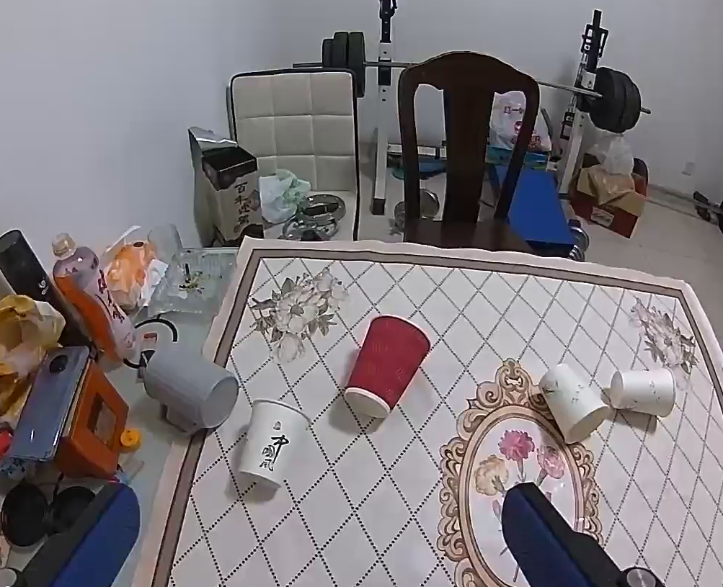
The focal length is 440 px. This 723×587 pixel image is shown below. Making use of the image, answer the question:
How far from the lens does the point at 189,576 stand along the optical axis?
0.381 metres

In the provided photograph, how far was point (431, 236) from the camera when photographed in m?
1.350

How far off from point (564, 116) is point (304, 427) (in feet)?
7.556

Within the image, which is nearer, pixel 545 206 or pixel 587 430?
pixel 587 430

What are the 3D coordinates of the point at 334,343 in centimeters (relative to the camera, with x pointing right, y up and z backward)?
(-3.7, -6.9, -61.5)

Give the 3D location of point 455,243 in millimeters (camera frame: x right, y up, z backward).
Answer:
(285, 154, -1317)

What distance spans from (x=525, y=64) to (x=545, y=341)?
6.340ft

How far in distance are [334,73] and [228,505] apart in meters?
1.217

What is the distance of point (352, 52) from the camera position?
168.8 centimetres

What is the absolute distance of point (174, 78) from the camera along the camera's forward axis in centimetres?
91.3

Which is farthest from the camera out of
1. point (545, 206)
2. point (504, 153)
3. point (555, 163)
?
point (555, 163)

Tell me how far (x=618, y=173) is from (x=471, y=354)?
1.861 metres

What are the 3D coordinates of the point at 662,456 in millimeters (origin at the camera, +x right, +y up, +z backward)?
(427, -206, -482)

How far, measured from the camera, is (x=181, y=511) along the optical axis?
0.435m

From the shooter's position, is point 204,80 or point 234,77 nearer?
point 204,80

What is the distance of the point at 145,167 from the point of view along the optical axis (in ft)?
2.758

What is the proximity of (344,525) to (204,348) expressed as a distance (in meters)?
0.323

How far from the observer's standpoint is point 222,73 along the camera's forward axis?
1204 mm

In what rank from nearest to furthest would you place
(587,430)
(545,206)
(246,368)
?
1. (587,430)
2. (246,368)
3. (545,206)

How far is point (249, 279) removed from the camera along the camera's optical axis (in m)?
0.708

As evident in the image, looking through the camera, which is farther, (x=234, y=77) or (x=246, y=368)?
(x=234, y=77)

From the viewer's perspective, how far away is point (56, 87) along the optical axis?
52.1 centimetres

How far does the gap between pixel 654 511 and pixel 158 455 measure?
25.65 inches
